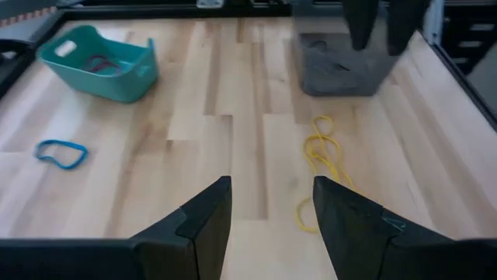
How much left-right adjustment before the fingers are lined up with the teal basket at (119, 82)?
A: 18.9 cm to the left B: 18.9 cm to the right

A

How far ahead of the fingertips, along the approach axis, is the teal basket?
A: 98.3 cm B: 62.3 cm C: 39.5 cm D: 25.1 cm

D

